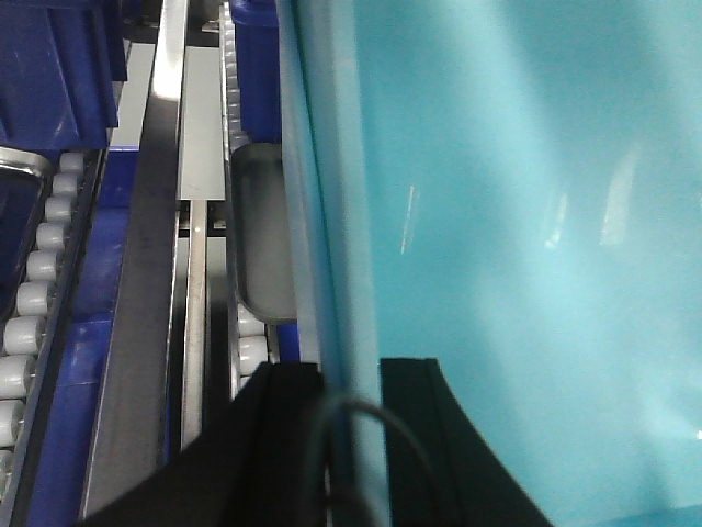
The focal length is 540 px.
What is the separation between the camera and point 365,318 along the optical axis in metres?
0.10

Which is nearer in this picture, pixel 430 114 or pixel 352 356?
pixel 352 356

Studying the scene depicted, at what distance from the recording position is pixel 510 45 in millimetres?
217

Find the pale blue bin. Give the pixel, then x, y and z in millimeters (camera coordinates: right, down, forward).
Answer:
(516, 221), at (70, -7, 215)

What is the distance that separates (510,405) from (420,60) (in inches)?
5.42

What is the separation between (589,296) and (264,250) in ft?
1.18

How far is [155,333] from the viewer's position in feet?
1.31

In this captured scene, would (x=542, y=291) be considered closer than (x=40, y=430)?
Yes

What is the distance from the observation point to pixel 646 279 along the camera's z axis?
21.0cm

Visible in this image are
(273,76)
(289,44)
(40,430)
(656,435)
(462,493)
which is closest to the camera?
(462,493)

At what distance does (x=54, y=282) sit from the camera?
471 millimetres

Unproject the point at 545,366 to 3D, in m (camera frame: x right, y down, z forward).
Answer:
(0.079, 0.048, 0.206)

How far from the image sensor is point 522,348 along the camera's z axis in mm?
207

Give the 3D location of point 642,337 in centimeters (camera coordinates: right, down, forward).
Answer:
(11.6, 3.7, 20.8)

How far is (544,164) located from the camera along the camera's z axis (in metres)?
0.22

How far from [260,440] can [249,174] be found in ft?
1.82

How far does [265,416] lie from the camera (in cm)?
8.6

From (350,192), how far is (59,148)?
55.4 centimetres
